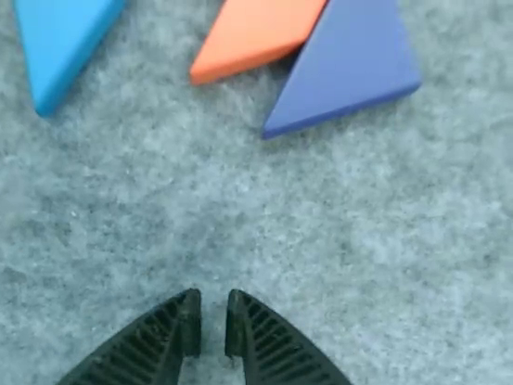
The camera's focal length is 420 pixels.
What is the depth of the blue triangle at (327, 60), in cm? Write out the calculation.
Physical size ≈ 2.5 cm
Edge pixels: (316, 24), (344, 114)
Size in pixels = √((344 - 316)² + (114 - 24)²) = 94 px
Depth = focal length × physical size / size in pixels = 420 × 2.5 / 94 = 11.2 cm
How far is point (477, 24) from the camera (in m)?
0.123
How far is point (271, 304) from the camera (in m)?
0.122
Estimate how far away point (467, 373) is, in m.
0.120
